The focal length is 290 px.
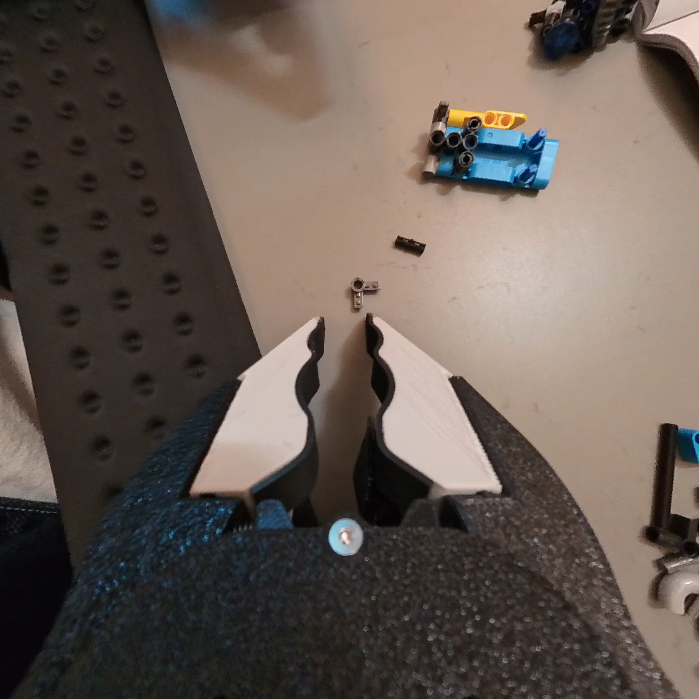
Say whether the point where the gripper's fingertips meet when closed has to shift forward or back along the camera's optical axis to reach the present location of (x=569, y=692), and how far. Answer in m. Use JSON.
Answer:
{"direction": "back", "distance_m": 0.116}

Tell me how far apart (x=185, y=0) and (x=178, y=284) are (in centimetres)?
19.7

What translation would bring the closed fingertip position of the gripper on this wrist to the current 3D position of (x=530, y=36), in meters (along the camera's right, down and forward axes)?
(0.104, -0.164, 0.016)

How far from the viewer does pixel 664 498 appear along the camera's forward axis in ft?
0.435

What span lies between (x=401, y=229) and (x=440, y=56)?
108 millimetres

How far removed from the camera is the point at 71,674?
0.038 meters

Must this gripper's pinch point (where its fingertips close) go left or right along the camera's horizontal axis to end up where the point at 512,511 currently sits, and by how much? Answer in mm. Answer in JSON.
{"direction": "right", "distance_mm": 34}

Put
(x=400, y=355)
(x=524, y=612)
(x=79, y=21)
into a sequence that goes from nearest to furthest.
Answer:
(x=524, y=612) < (x=400, y=355) < (x=79, y=21)

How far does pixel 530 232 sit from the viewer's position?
15.5cm

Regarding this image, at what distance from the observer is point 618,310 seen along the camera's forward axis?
0.484ft

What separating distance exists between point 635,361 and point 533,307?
0.054 metres

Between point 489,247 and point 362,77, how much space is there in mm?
126

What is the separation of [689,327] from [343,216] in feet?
0.599

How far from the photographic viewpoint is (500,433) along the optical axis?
75 mm

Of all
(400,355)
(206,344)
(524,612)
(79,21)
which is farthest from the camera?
(79,21)

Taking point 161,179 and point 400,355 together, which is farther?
point 161,179

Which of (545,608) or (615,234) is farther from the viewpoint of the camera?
(615,234)

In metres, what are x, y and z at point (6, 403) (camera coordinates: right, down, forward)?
(-0.144, 0.023, 0.123)

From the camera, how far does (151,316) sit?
0.138 metres

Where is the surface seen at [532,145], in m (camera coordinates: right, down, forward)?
(0.093, -0.104, 0.149)

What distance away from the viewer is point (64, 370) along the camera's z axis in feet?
0.435

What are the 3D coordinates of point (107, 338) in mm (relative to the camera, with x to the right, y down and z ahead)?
(-112, -5, 136)

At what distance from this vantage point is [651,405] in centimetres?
14.1

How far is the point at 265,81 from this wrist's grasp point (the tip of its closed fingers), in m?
0.156

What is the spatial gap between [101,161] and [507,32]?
0.771 feet

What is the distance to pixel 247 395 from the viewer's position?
0.087m

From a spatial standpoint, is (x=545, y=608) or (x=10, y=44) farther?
(x=10, y=44)
